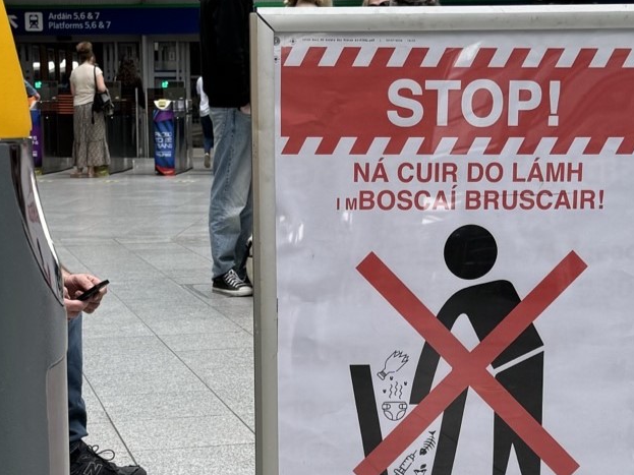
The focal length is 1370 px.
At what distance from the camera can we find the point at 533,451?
262cm

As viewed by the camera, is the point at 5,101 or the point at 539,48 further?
the point at 539,48

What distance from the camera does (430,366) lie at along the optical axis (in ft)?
8.46

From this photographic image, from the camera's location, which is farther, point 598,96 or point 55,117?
point 55,117

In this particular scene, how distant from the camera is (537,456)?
262 cm

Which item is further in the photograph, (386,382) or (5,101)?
(386,382)

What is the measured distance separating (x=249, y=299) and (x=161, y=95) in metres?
16.9

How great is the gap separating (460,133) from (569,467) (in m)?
0.67

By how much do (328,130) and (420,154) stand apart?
18 centimetres

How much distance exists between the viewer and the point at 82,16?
988 inches

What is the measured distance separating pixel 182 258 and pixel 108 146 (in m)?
12.2

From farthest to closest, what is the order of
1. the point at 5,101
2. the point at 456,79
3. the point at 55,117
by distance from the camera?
1. the point at 55,117
2. the point at 456,79
3. the point at 5,101

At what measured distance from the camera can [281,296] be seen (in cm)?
253

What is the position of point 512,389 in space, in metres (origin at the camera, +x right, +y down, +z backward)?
(0.37, 0.29, -2.61)

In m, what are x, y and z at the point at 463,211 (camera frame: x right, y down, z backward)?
(0.27, -0.05, -2.58)

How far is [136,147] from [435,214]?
23.0 m

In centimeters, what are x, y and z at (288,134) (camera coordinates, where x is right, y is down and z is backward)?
(-5, -19, -251)

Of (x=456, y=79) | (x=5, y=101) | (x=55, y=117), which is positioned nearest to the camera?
(x=5, y=101)

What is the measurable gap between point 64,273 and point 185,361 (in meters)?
4.13

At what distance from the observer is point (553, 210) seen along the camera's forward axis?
260cm

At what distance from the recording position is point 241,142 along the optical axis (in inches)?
318

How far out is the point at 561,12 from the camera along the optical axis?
2549mm

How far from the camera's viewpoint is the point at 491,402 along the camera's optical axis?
103 inches
